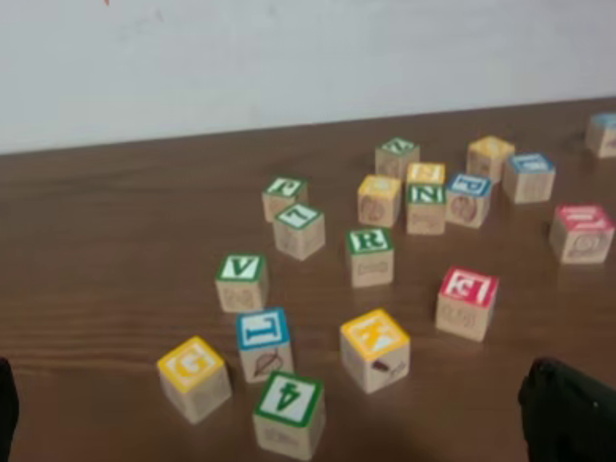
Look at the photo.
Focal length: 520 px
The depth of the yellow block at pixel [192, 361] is 298 millimetres.
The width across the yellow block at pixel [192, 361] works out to 29 millimetres.
